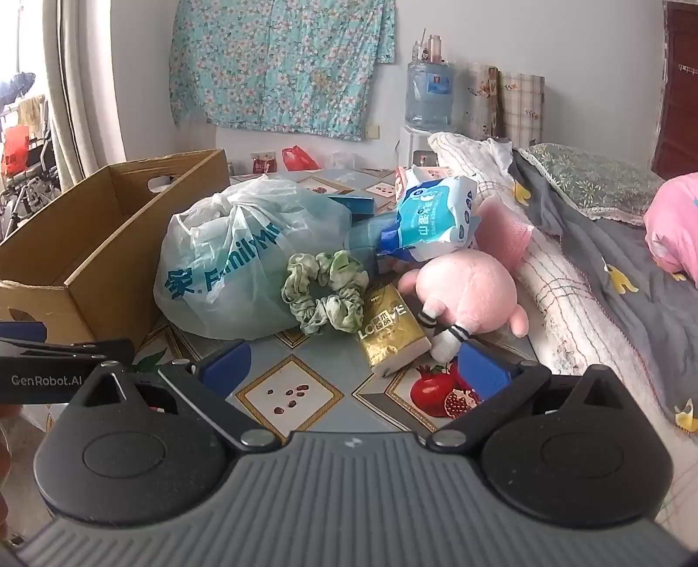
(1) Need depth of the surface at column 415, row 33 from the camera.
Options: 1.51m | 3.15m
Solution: 1.51m
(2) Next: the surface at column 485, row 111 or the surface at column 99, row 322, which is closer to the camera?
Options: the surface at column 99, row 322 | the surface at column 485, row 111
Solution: the surface at column 99, row 322
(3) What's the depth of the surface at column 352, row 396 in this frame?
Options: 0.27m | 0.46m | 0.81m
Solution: 0.27m
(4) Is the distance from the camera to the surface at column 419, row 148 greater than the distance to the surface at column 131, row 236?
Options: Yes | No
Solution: Yes
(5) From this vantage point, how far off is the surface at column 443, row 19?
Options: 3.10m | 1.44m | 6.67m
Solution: 1.44m
